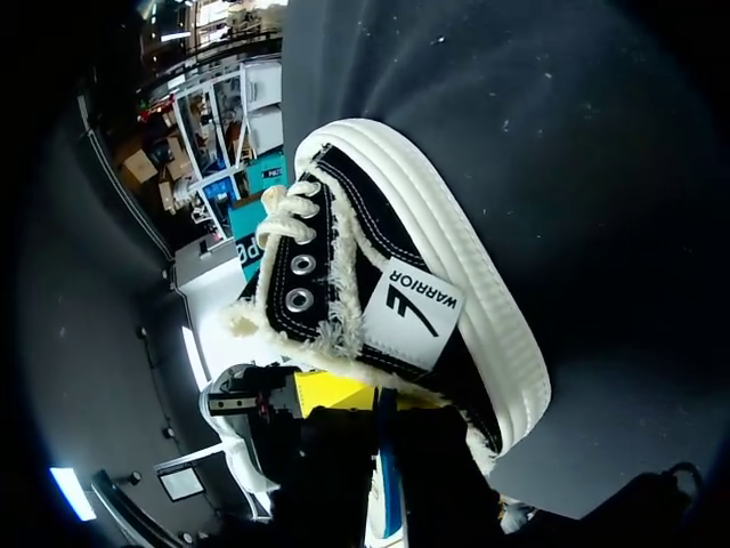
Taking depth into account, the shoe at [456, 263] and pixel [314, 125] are 10 in apart.
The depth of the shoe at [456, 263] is 4 in.
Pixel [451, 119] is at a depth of 3 in.
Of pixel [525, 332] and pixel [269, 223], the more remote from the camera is pixel [269, 223].
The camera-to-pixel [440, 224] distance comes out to 4 in.
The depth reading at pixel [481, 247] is 4 in.
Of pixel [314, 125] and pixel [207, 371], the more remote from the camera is pixel [207, 371].
